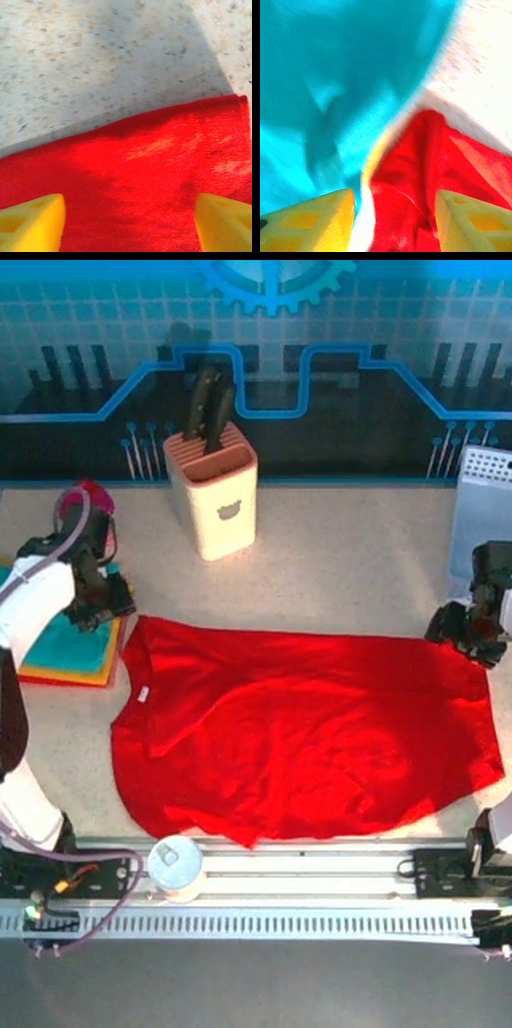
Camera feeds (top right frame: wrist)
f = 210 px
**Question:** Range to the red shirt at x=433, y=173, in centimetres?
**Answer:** Approx. 15.8 centimetres

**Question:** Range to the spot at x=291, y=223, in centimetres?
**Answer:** Approx. 6.6 centimetres

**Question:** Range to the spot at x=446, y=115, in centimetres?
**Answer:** Approx. 18.1 centimetres

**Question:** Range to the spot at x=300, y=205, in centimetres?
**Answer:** Approx. 7.5 centimetres

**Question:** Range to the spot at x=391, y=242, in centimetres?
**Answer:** Approx. 18.3 centimetres

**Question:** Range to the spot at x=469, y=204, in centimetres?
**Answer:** Approx. 7.3 centimetres

